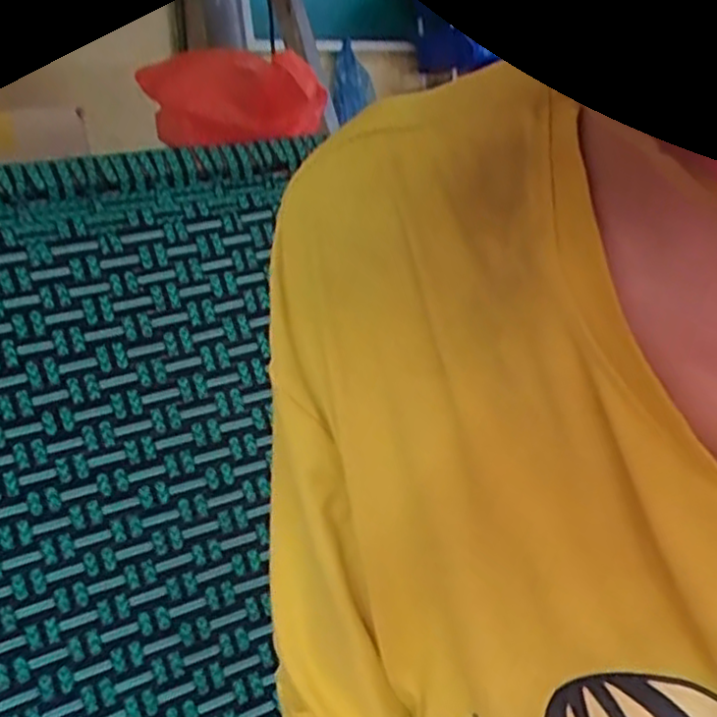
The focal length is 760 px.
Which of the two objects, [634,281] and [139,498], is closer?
[634,281]

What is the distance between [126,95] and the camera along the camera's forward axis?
1.213 meters

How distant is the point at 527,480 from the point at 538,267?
74mm

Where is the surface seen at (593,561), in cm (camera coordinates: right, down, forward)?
(7.9, 6.8, 25.6)

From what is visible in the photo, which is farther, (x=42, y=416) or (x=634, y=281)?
(x=42, y=416)

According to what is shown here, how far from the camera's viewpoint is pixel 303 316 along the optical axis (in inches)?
11.50

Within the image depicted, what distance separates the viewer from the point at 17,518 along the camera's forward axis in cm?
61.0

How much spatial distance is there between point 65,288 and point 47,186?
0.299 feet

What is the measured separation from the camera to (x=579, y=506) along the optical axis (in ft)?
0.828

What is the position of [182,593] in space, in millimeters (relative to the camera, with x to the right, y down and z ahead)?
(-150, 200, 649)

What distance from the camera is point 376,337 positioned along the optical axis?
27.8 centimetres

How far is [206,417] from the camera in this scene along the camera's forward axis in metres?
0.691

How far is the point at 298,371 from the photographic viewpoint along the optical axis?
30.1 cm

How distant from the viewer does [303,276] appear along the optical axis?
0.290 meters

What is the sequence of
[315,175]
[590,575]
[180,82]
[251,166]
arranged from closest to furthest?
[590,575] → [315,175] → [251,166] → [180,82]

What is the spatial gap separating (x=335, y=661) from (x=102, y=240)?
18.45 inches

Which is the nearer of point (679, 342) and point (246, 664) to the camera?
point (679, 342)

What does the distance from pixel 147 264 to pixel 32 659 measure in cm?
34.0

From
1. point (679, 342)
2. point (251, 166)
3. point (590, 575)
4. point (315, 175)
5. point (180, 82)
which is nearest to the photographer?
point (679, 342)

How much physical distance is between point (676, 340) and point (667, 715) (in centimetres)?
14.4

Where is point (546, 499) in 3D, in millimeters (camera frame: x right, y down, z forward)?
(63, 47, 257)

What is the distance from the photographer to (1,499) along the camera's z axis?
60.8cm
